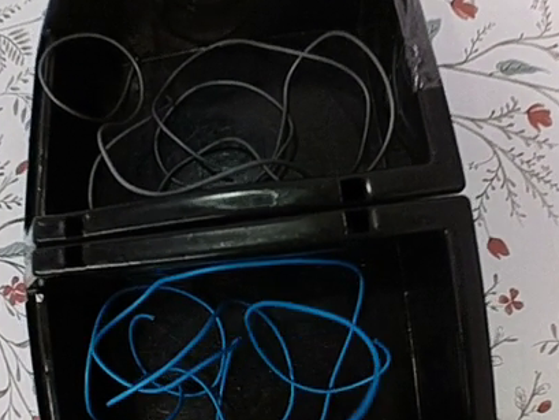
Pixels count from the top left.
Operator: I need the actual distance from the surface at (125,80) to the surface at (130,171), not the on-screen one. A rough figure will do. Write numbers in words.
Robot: Five centimetres.
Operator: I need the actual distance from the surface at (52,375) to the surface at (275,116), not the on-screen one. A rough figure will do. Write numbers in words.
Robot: Fifteen centimetres.
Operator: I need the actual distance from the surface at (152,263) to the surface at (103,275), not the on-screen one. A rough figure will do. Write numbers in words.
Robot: Two centimetres.
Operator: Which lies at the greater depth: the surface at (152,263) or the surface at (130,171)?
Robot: The surface at (130,171).
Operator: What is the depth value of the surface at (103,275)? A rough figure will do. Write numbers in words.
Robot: Fourteen centimetres.
